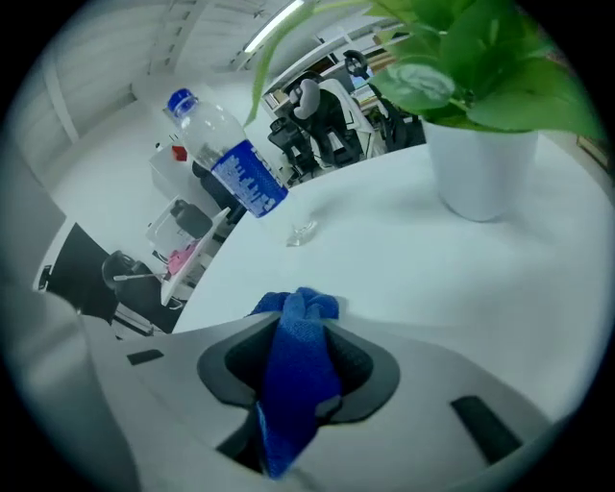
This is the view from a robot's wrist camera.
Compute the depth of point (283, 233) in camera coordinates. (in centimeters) Close to 18.6 centimeters.
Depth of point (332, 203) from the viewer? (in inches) Estimated at 8.9 inches.
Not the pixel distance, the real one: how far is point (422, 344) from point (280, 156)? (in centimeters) Best guess: 309.2 centimeters.
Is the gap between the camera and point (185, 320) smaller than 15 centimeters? no
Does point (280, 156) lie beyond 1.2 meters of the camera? yes
